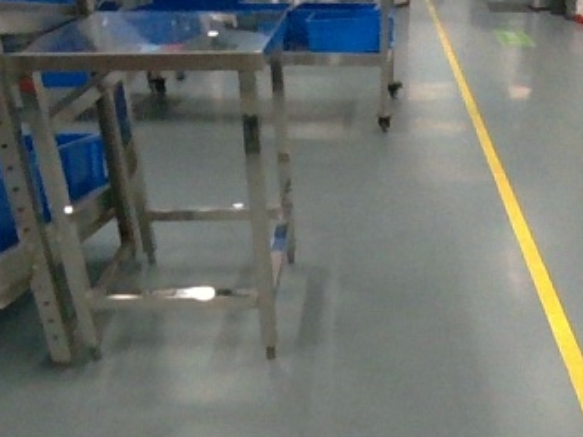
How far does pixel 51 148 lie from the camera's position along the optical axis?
1730 millimetres

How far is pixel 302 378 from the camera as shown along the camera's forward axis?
6.003ft

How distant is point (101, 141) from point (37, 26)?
679 millimetres

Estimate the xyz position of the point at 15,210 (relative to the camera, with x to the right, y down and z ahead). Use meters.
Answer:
(-0.624, -0.011, 1.758)

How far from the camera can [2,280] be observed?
1710 mm

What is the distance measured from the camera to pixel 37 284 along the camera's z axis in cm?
183.7

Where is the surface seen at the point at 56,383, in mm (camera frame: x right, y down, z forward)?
(-590, 423, 1877)

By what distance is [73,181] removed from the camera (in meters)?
2.33

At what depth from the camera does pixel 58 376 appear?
6.272 feet

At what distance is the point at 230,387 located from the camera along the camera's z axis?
1.82 m

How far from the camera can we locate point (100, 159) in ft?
8.27

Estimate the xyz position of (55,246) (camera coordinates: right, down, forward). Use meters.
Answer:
(-0.580, 0.077, 1.885)

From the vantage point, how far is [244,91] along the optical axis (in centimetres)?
164.0

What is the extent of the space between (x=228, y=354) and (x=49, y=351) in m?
0.45
